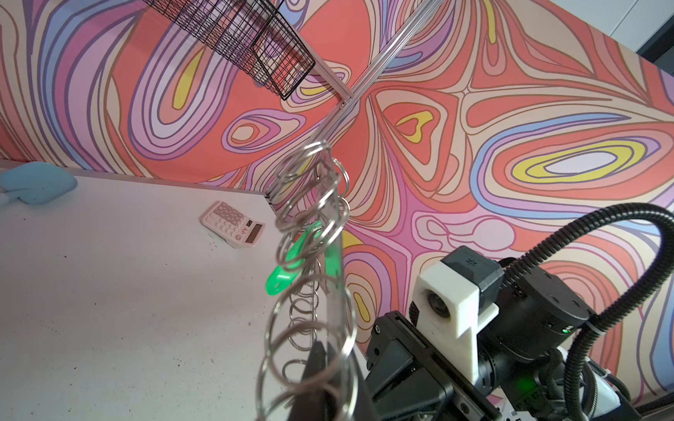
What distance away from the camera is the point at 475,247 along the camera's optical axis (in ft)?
2.353

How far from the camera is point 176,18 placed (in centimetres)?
44.4

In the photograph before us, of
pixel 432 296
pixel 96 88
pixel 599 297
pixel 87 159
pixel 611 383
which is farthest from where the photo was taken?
pixel 599 297

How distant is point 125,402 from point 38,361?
0.111 metres

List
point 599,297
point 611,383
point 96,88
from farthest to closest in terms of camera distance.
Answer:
point 599,297 → point 96,88 → point 611,383

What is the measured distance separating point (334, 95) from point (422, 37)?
309 millimetres

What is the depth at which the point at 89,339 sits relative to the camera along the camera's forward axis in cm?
35.3

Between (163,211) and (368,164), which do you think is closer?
(163,211)

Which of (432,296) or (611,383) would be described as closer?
(432,296)

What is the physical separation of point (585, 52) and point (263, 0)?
0.733 m

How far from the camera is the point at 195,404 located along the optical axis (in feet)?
1.298

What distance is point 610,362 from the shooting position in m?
0.601

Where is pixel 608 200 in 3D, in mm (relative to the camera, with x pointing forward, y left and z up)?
(601, -610, 20)

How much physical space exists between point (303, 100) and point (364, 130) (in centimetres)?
22.0

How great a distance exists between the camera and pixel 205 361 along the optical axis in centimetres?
44.6

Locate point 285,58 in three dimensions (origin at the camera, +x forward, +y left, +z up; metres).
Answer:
(0.623, 0.125, 0.342)

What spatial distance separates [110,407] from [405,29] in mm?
1034

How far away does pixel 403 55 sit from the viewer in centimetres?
83.0

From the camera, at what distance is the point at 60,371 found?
31.4 centimetres

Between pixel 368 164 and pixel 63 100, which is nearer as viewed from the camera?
pixel 63 100

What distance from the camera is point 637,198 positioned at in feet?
1.904

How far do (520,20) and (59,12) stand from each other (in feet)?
3.136

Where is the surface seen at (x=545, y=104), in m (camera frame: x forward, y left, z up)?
(0.657, -0.513, 0.245)
